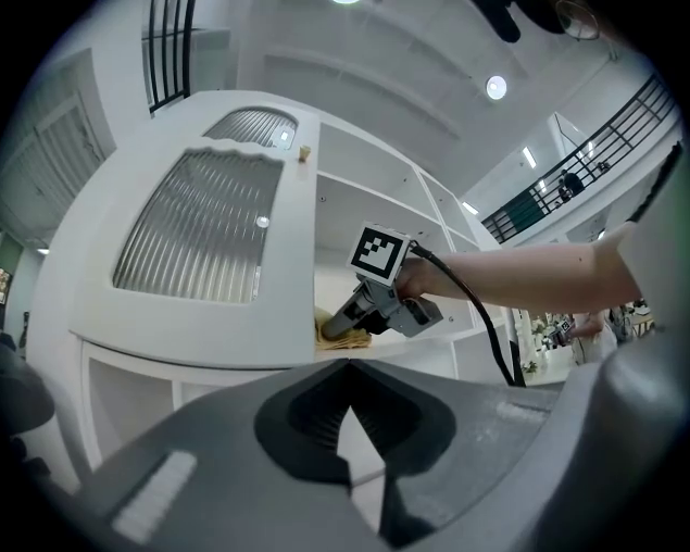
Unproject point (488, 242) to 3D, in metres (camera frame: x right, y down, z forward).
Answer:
(1.486, -0.349, 1.359)

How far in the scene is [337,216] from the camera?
1.287 ft

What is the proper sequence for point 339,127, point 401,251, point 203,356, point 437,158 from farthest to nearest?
point 437,158 → point 339,127 → point 401,251 → point 203,356

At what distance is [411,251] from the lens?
210 millimetres

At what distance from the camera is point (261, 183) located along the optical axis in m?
0.209

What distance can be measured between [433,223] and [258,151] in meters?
0.459

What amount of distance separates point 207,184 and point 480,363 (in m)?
0.924

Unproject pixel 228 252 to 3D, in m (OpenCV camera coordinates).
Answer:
(-0.124, -0.025, 0.153)

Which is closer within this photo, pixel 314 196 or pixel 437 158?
pixel 314 196

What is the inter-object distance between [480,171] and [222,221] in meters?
4.937

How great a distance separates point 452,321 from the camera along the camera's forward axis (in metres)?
0.380

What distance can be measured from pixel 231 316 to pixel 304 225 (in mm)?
138

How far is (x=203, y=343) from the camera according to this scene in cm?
11.1

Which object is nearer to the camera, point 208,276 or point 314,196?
point 208,276

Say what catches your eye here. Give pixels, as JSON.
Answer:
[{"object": "railed balcony", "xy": [561, 188]}]

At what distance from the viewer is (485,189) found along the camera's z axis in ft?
9.986

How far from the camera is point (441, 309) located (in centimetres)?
41.5

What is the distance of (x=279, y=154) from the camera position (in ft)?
0.782
